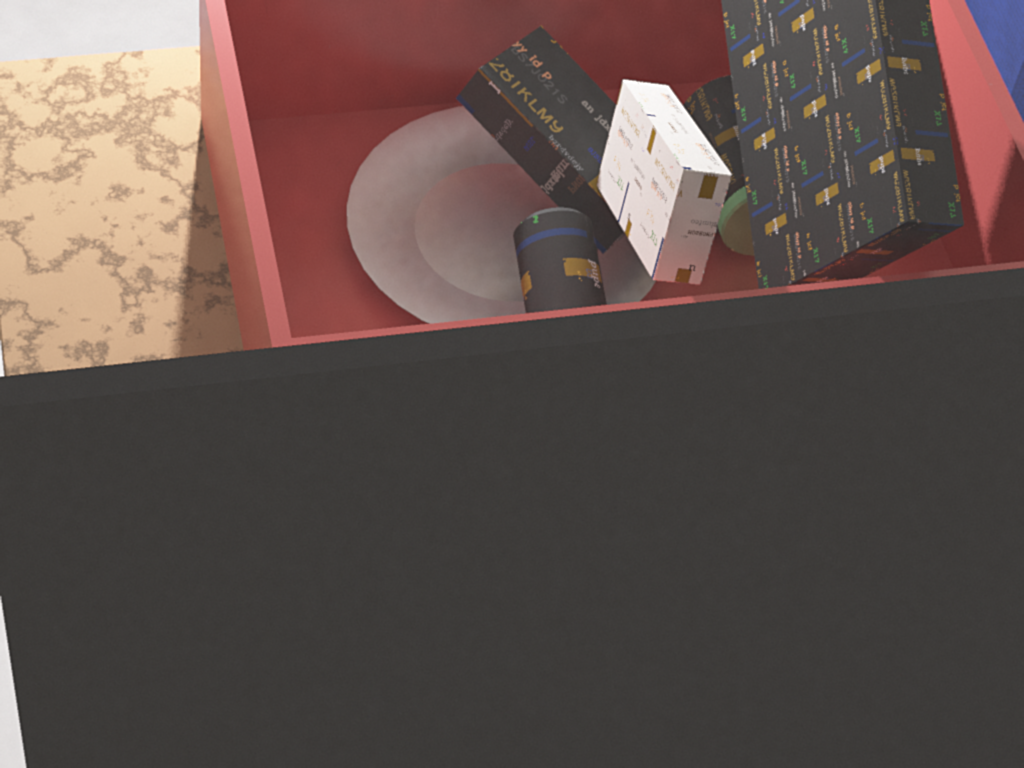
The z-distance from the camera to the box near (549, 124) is 178 centimeters.
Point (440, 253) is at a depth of 183 centimeters.
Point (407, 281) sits 179 centimeters from the camera.
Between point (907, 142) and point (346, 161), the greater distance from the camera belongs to point (346, 161).
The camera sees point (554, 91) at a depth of 181 centimeters.
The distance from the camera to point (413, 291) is 179 centimeters.
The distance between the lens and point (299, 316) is 178 centimeters.
